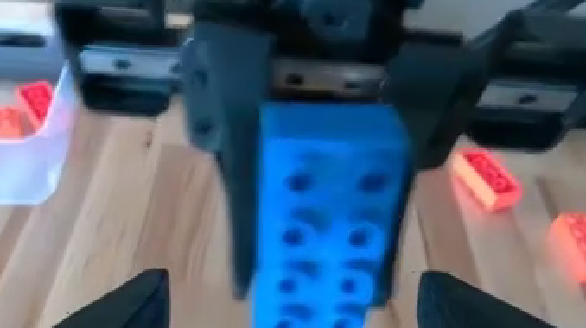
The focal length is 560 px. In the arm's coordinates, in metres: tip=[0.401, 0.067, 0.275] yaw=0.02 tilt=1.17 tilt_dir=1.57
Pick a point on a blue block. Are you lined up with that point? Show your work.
Blue block: pixel (336, 145)
Spot straight below the gripper: below the image
Offset right in the image ~ 0.008 m
Offset up in the image ~ 0.028 m
Image right, in the arm's axes = (cos(yaw), sin(yaw)) = (cos(0.02), sin(0.02)) = (1.000, 0.020)
Image up, in the arm's axes = (-sin(yaw), cos(yaw)) = (-0.020, 1.000)
Move = offset right * image right + offset up * image up = 0.008 * (1.000, 0.020) + 0.028 * (-0.020, 1.000) = (0.007, 0.028) m
Target = tip + move = (0.401, 0.067) + (0.007, 0.028) = (0.408, 0.095) m
Distance to move = sqrt(0.007**2 + 0.028**2) = 0.029 m
Lined up (within 0.02 m)? 0.029 >= 0.02, so no
